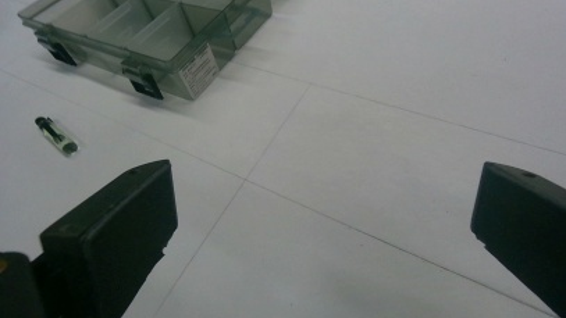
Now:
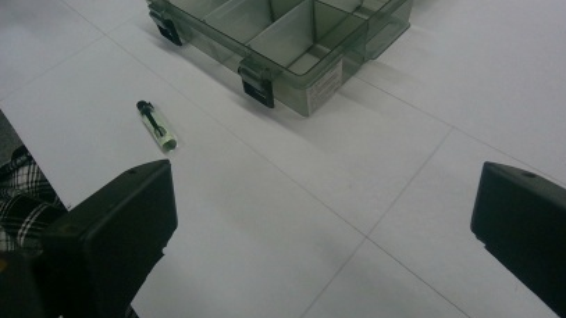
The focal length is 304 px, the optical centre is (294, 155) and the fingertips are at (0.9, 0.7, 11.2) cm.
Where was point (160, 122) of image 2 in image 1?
[59, 132]
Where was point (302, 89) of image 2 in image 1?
[174, 73]
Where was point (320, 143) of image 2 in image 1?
[204, 118]
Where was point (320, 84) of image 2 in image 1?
[193, 68]
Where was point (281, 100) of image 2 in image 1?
[168, 91]
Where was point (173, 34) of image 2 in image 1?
[65, 56]
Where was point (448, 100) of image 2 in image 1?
[306, 64]
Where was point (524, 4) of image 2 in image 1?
out of view
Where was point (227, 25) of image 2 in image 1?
[111, 37]
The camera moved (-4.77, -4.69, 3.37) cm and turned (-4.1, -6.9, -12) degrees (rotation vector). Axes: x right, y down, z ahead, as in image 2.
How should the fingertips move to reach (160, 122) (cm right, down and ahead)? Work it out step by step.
Same point in image 1: (59, 132)
Lens distortion: small
With the camera's turn undone = (59, 132) rotated by (4.1, 6.9, 12) degrees = (121, 71)
Disparity in y = 71 - 122 = -51 px
Pixels from centre = 71 - 155 = -84 px
Depth = (focal length * move down - pixels from centre * move ahead) / disparity = (304 * (-4.69) - (-84) * 3.37) / (-51) = (-1425.76 - (-283.08)) / (-51) = -1142.68 / (-51) = 22.4 cm
Right of the camera = (x - centre x) * depth / focal length = (160 - 294) * 22.4 / 304 = -9.9 cm
Down from the camera = (y - centre y) * depth / focal length = (122 - 155) * 22.4 / 304 = -2.4 cm
From the fingertips = (right, down, depth) - fingertips = (-9.9, -2.4, 22.4) - (0.9, 0.7, 11.2) = (-10.8, -3.1, 11.2) cm
Between the fingers? no
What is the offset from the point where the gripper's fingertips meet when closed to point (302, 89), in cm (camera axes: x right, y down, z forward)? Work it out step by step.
Same point in image 1: (174, 73)
Lens distortion: small
With the camera's turn undone = (174, 73) rotated by (4.1, 6.9, 12) degrees = (233, 33)
Disparity in x = 233 - 302 = -69 px
Pixels from centre = 233 - 294 = -61 px
Depth = (focal length * move right - pixels from centre * move ahead) / disparity = (304 * (-4.77) - (-61) * 3.37) / (-69) = (-1450.08 - (-205.57)) / (-69) = -1244.51 / (-69) = 18.0 cm
Right of the camera = (x - centre x) * depth / focal length = (302 - 294) * 18.0 / 304 = 0.5 cm
Down from the camera = (y - centre y) * depth / focal length = (89 - 155) * 18.0 / 304 = -3.9 cm
From the fingertips = (right, down, depth) - fingertips = (0.5, -3.9, 18.0) - (0.9, 0.7, 11.2) = (-0.4, -4.6, 6.8) cm
Between the fingers? no
